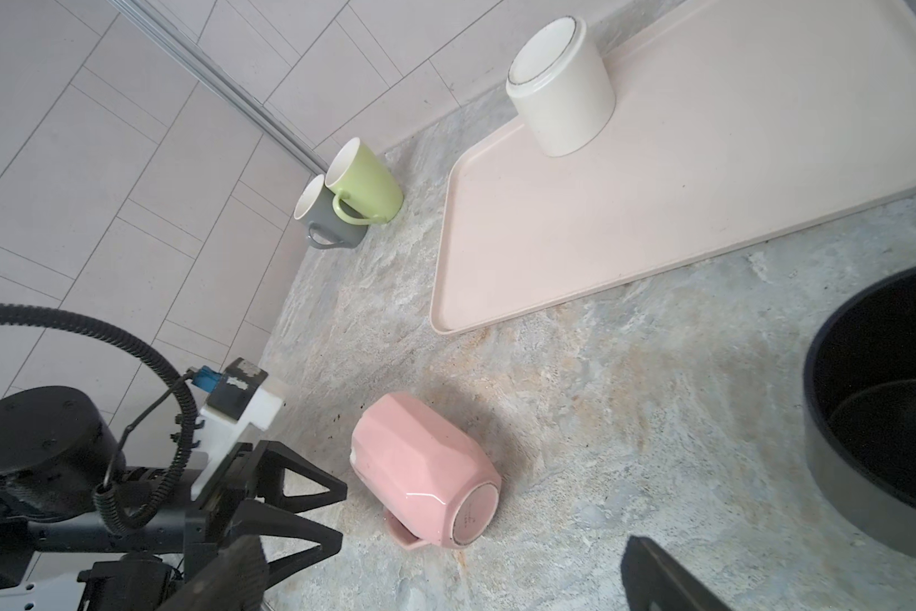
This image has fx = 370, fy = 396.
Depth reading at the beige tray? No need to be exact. Roughly 0.26 m
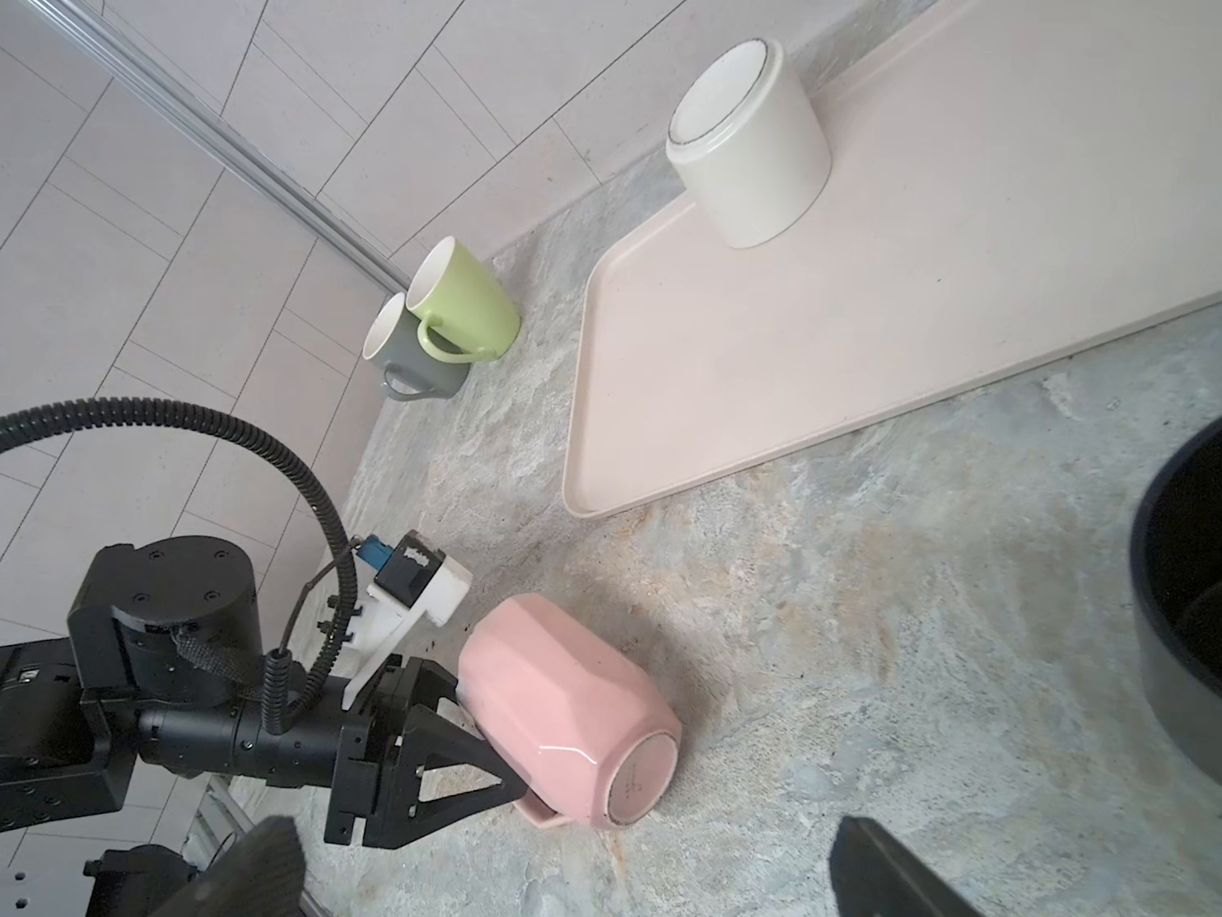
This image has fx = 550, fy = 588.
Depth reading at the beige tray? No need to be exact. Roughly 0.25 m
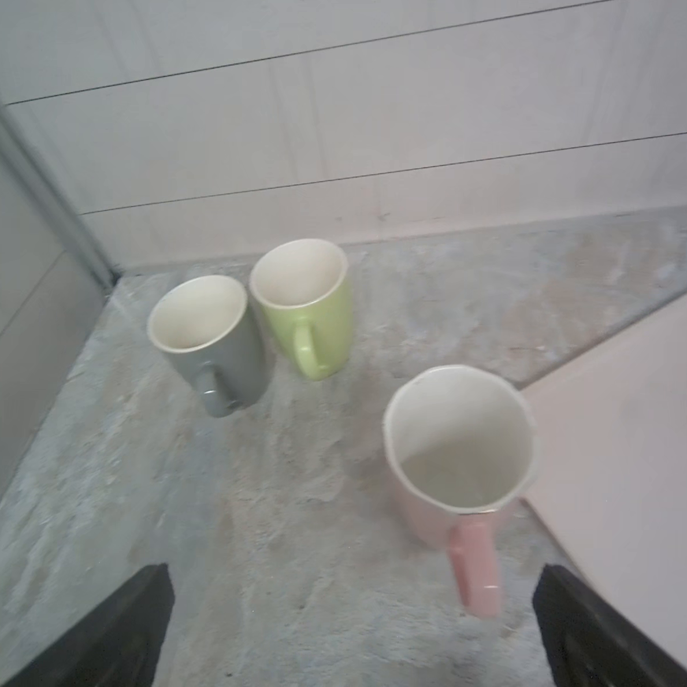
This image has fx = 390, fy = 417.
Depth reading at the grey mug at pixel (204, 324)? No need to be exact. Roughly 0.35 m
